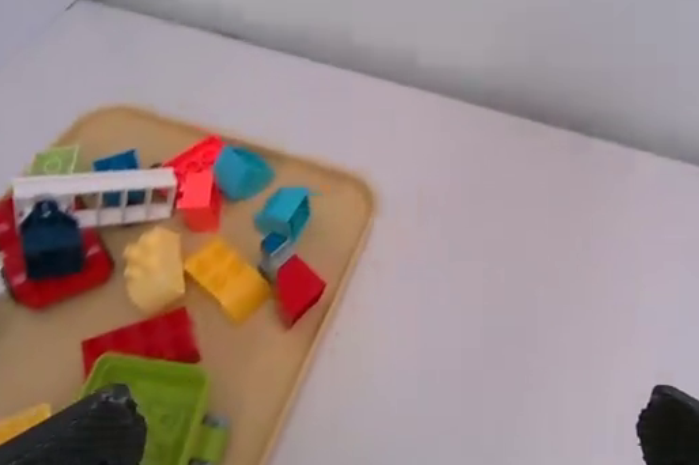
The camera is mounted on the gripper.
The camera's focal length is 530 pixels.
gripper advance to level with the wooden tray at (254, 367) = 20 cm
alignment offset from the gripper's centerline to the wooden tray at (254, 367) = 8 cm to the left and 16 cm down
